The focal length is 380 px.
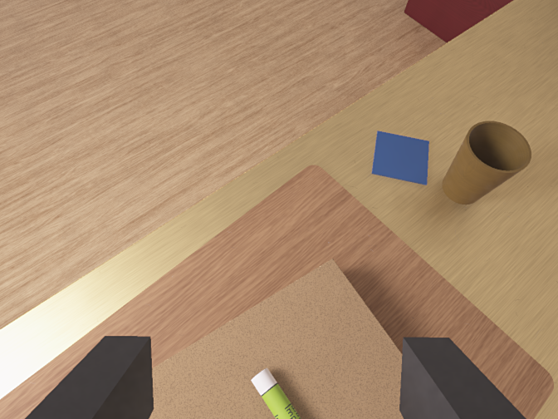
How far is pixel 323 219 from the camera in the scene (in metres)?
0.502

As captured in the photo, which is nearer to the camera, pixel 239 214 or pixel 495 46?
pixel 239 214

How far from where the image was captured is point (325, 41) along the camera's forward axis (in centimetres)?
156.4

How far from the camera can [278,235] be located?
0.488 meters

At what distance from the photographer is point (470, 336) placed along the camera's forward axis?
1.443 feet

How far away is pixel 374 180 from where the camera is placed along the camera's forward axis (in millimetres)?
534

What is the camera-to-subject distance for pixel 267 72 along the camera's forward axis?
1.467 metres

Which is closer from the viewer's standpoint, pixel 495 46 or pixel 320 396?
pixel 320 396

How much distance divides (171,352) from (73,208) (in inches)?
36.13

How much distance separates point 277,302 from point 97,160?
1.066m

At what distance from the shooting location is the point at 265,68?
1.477m

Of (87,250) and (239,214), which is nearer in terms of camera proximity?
(239,214)

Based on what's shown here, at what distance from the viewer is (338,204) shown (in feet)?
1.683

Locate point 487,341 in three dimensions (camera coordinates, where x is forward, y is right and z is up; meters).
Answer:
(0.438, 0.237, -0.150)

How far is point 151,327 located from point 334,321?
0.203 meters

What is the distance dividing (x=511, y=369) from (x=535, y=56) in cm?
54.0

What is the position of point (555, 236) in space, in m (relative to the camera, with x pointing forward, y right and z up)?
(0.506, 0.363, -0.036)
